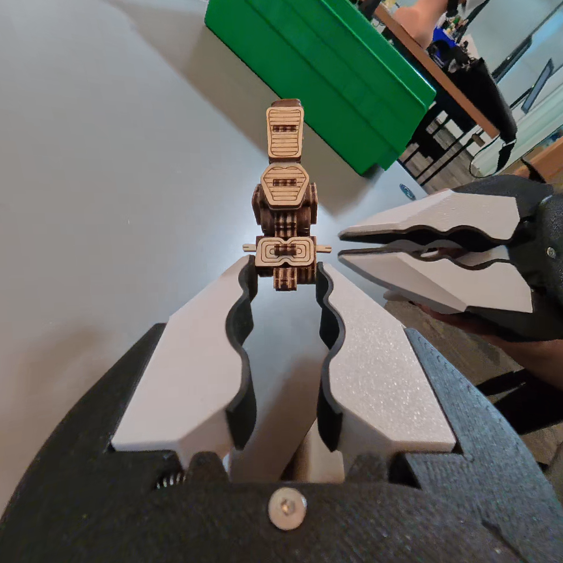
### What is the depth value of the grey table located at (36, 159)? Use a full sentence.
The camera sees the grey table located at (36, 159) at a depth of 17.2 cm.

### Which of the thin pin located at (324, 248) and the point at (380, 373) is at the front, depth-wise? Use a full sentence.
In this photo, of the thin pin located at (324, 248) and the point at (380, 373), the one closer to the camera is the point at (380, 373).

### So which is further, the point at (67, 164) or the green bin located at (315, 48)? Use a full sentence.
Between the point at (67, 164) and the green bin located at (315, 48), the more distant from the lens is the green bin located at (315, 48).

